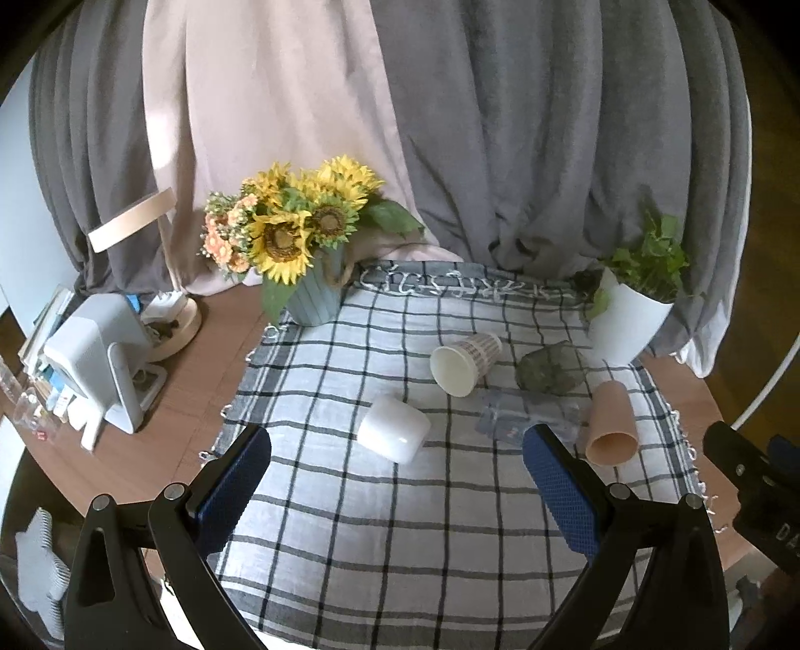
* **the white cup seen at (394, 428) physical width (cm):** 7
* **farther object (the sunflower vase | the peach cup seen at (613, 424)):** sunflower vase
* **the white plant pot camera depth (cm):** 39
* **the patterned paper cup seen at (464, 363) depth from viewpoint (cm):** 38
